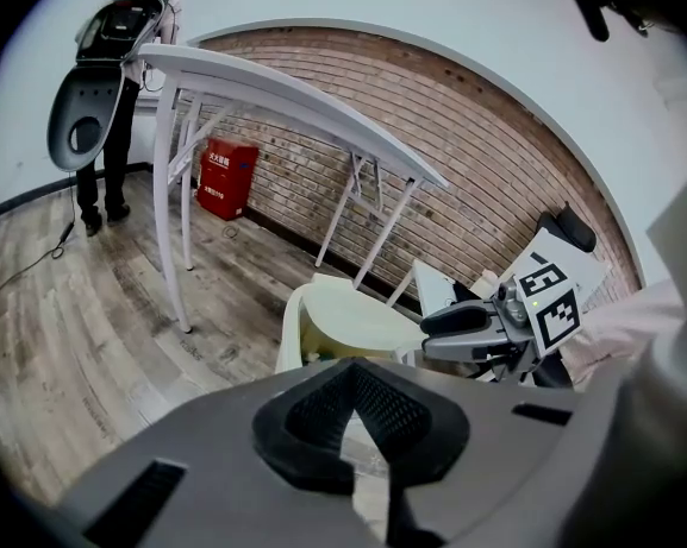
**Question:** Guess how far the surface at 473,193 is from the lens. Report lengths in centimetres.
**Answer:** 78.6

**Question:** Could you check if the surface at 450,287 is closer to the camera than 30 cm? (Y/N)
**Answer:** N

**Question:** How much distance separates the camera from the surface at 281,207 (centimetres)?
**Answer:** 117.9

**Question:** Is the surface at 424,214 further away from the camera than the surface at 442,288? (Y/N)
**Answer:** Y

